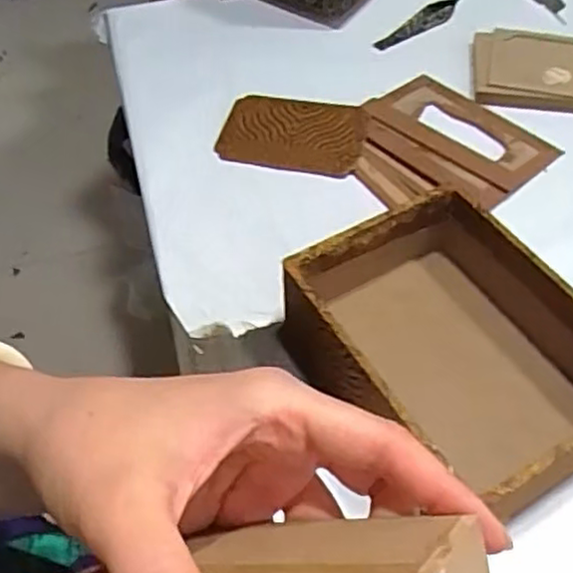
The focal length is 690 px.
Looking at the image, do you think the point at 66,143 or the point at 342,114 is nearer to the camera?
the point at 342,114

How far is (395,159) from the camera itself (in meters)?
0.58

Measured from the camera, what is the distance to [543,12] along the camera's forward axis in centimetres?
73.4

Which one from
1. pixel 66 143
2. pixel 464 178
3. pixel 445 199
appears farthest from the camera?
pixel 66 143

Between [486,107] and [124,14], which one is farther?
[124,14]

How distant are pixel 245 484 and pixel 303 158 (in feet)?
1.23

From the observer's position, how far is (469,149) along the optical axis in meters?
0.58

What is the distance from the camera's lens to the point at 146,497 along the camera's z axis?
0.20m

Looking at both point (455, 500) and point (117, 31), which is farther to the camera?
point (117, 31)

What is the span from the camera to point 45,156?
1.72 meters

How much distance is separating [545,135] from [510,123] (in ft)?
0.11

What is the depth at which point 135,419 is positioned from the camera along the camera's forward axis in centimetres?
22.7

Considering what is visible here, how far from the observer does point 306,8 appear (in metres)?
0.72

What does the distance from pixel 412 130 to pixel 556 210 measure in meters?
0.14

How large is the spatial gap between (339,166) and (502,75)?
187 mm

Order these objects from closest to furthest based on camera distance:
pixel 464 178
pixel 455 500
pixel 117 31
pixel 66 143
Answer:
pixel 455 500, pixel 464 178, pixel 117 31, pixel 66 143

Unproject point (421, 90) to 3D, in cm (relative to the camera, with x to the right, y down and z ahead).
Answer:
(12.8, -18.7, 63.6)

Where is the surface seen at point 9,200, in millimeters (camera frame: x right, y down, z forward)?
(-666, -209, 1654)

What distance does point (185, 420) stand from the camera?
0.23 metres

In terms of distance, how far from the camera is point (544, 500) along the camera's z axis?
0.40 metres

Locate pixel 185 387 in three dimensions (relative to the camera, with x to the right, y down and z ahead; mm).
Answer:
(-34, 34, 240)

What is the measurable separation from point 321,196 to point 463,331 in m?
0.17

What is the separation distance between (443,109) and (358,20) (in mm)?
157
